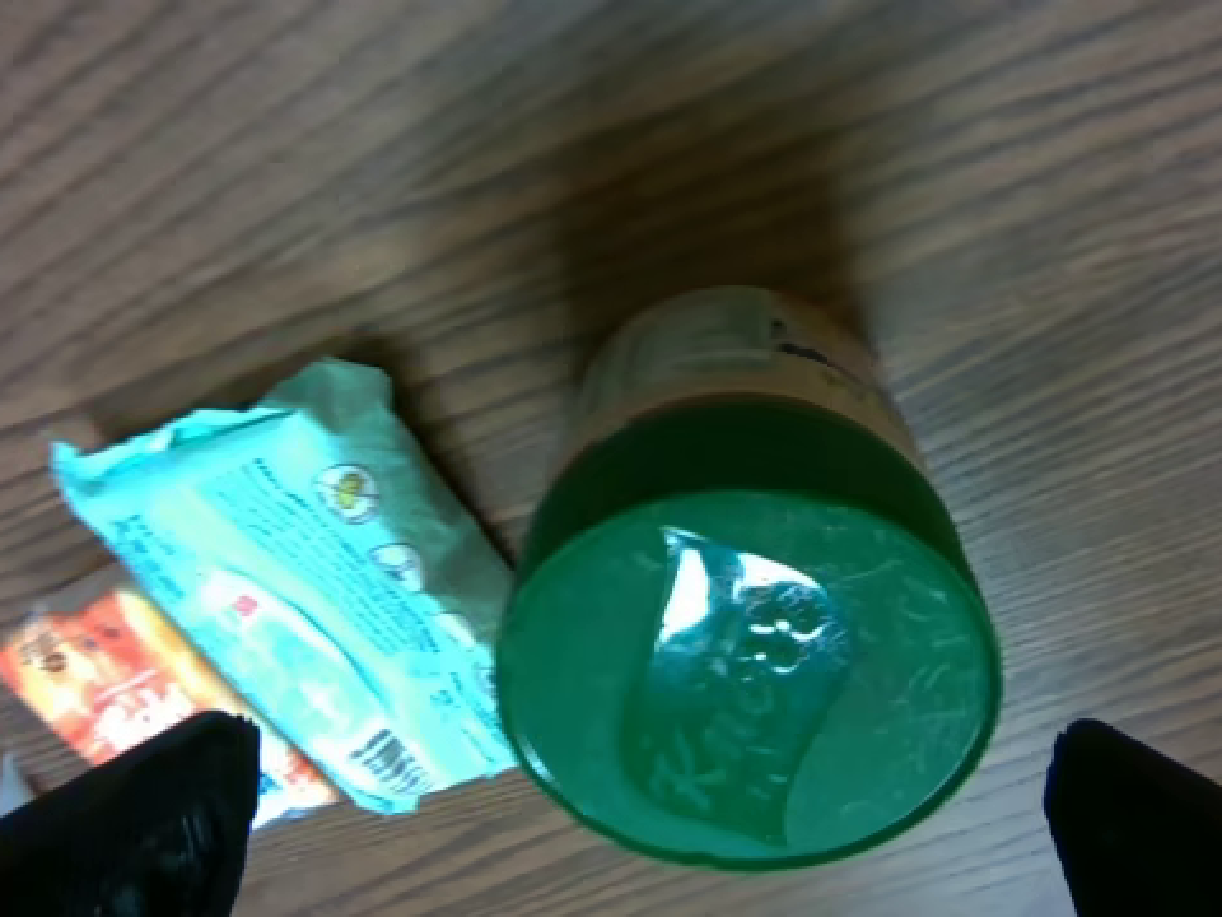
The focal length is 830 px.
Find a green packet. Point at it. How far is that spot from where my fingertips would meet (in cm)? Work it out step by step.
Where the fingertips would meet: at (655, 759), depth ≈ 9.5 cm
Green packet: at (276, 513), depth ≈ 16.2 cm
Ahead = object depth - fingertip depth = 16.2 - 9.5 = 6.7 cm
Right of the fingertips ≈ -7.5 cm
Down from the fingertips ≈ -2.3 cm
Total distance = sqrt(ahead^2 + right^2 + down^2) = sqrt(6.7^2 + (-7.5)^2 + (-2.3)^2) = 10.3 cm
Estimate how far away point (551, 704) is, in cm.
11.0
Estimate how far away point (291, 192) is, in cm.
16.3
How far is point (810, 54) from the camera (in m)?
0.146
